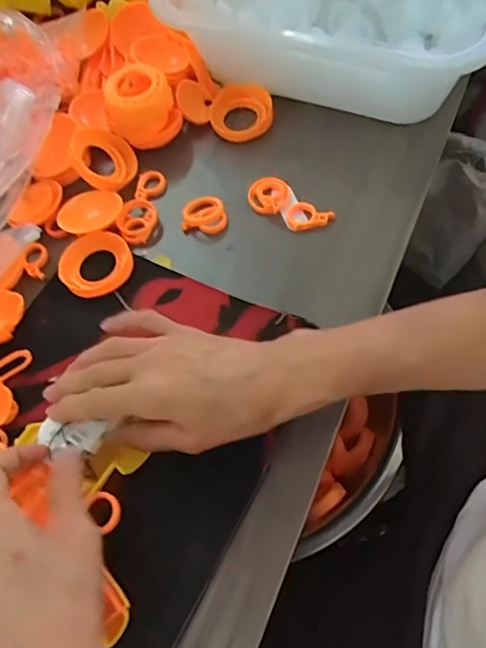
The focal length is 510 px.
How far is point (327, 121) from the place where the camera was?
46.4 cm

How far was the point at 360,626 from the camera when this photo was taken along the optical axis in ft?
1.415

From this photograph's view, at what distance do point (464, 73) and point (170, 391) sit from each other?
0.973ft

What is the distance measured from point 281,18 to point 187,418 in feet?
1.106

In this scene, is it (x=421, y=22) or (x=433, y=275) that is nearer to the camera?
(x=421, y=22)

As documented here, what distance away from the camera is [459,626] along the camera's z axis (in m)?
0.325

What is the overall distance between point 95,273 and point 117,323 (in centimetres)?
8.8

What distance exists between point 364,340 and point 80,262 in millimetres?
243

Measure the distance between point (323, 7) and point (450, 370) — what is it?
1.081 ft

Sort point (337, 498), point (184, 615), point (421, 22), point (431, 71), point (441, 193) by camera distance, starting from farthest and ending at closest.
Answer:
point (441, 193) → point (337, 498) → point (421, 22) → point (431, 71) → point (184, 615)

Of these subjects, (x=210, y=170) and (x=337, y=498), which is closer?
(x=210, y=170)

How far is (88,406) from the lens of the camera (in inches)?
12.03

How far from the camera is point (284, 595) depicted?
445 millimetres

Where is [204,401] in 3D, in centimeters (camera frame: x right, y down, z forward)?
(-2.2, 4.4, 28.8)

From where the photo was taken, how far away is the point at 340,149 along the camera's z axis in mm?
455

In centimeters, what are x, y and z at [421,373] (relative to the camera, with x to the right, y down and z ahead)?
(10.6, 3.0, 30.1)

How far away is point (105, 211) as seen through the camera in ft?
1.410

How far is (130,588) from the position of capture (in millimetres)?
312

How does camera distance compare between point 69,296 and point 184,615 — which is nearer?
point 184,615

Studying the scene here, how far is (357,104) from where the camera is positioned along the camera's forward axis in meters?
0.438

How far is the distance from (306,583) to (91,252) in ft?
1.128

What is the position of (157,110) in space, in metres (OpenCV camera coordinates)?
(-0.075, -0.188, 0.445)

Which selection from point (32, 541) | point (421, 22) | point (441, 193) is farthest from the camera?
point (441, 193)
